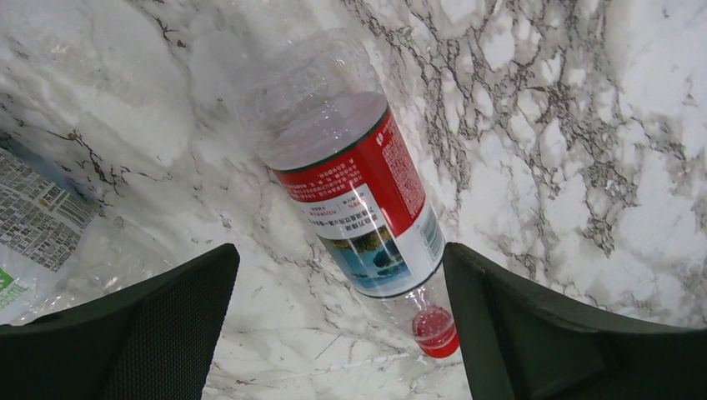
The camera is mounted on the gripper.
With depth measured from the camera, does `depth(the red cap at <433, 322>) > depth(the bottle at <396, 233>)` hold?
yes
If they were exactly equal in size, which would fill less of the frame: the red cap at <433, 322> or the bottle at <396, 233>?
the red cap
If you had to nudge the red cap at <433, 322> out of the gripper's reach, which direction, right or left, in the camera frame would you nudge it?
right
